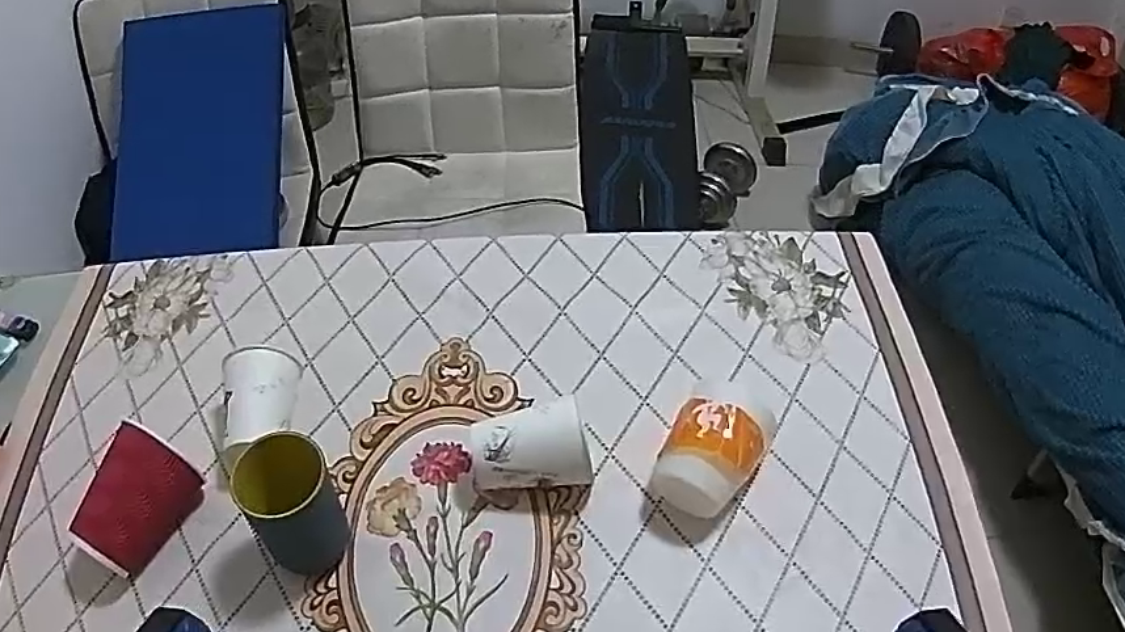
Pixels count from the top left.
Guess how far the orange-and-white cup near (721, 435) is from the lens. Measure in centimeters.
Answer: 60.5 cm
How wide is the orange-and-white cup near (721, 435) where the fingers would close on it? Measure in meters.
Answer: 0.075 m
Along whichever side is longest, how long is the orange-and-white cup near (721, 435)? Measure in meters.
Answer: 0.117 m
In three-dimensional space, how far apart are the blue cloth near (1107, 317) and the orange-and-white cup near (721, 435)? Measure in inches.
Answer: 43.7 in
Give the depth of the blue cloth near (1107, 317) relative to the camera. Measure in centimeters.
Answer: 123.3 cm
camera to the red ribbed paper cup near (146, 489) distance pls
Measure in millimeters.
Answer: 584 mm
